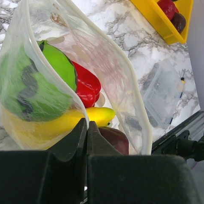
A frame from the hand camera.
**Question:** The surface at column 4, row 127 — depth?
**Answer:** 26.9 centimetres

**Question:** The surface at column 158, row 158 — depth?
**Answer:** 3.4 centimetres

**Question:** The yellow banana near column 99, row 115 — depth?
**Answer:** 22.0 centimetres

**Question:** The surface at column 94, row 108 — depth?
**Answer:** 22.1 centimetres

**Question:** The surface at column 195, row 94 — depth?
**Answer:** 77.2 centimetres

